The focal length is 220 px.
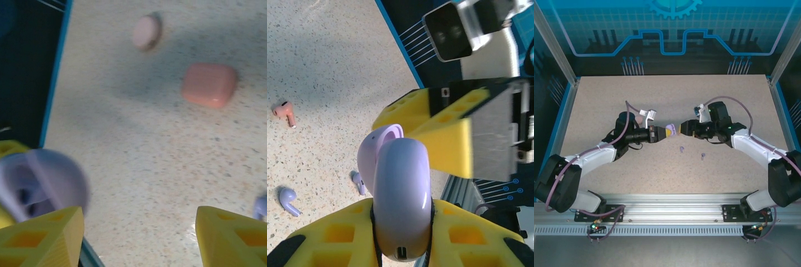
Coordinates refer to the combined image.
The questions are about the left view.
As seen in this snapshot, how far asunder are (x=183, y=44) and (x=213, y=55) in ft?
0.171

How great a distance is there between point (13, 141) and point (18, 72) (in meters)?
0.566

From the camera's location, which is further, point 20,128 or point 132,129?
point 20,128

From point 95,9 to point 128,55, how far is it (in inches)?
7.86

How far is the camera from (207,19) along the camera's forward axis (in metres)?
0.255

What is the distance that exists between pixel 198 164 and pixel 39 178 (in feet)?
0.597

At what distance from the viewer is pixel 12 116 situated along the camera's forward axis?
65.1 cm

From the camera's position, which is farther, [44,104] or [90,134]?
[44,104]

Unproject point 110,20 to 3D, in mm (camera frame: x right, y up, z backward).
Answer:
(-47, 223, -429)

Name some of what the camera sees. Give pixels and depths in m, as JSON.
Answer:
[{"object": "coral-pink case", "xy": [209, 85], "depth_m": 0.220}, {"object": "paler pink case", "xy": [146, 32], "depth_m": 0.310}]

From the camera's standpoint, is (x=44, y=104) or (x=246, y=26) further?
(x=44, y=104)

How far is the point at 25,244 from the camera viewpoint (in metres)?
0.073

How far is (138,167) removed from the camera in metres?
0.319

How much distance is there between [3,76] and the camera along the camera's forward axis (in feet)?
2.005

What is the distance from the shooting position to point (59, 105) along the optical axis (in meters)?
0.585

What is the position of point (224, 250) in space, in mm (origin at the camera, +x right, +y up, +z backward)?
(27, -35, -63)

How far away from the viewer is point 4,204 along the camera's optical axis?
0.109m

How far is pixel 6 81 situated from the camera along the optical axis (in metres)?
0.620
